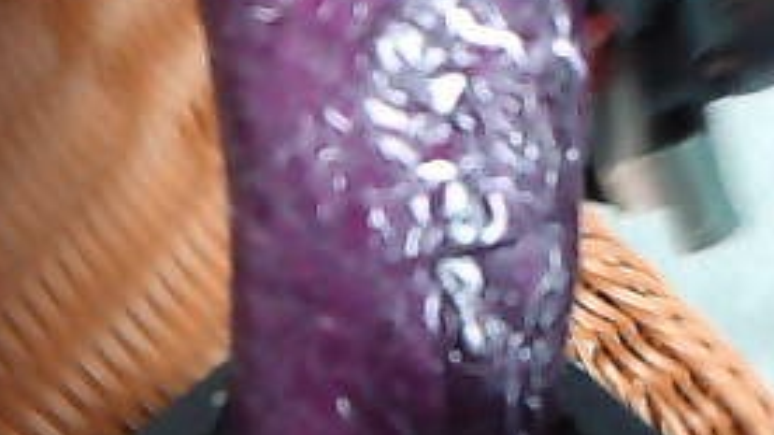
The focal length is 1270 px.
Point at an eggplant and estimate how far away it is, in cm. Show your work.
Position in the image: (377, 79)
Edge pixels: (227, 170), (585, 144)
Size in the image = sqrt((585 - 227)**2 + (170 - 144)**2) = 359 px
True size ~ 2.8 cm
Depth = focal length * true size / size in the image = 1270 * 2.8 / 359 = 9.9 cm
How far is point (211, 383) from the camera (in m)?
0.122
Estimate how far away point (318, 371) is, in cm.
9.7
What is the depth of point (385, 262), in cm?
9.5
